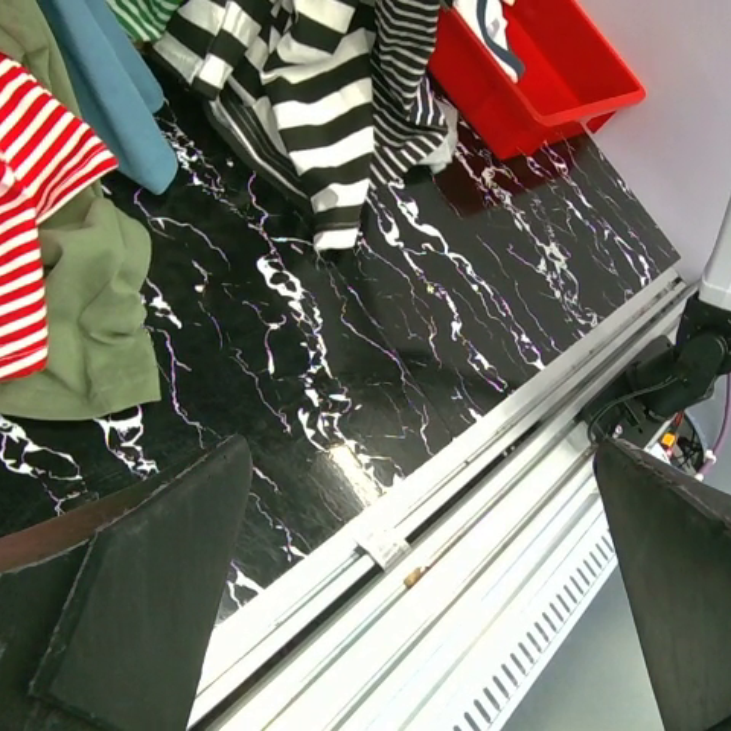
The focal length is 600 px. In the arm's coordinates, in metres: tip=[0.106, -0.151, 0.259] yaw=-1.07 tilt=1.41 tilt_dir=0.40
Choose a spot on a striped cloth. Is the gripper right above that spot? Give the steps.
Striped cloth: pixel (22, 153)
Going straight down, the gripper lands at: (203, 590)
Gap right in the image ≈ -0.147 m
Gap up in the image ≈ 0.193 m
Image right, in the arm's axes = (cos(yaw), sin(yaw)) = (cos(-1.07), sin(-1.07)) = (0.480, -0.877)
Image up, in the arm's axes = (-sin(yaw), cos(yaw)) = (0.877, 0.480)
Move = gap right · image right + gap up · image up = -0.147 · (0.480, -0.877) + 0.193 · (0.877, 0.480) = (0.099, 0.222) m
Target = tip + move = (0.106, -0.151) + (0.099, 0.222) = (0.205, 0.071) m
Distance to move = √(0.099² + 0.222²) = 0.243 m
Lined up (within 0.02 m)? 0.243 ≥ 0.02, so no
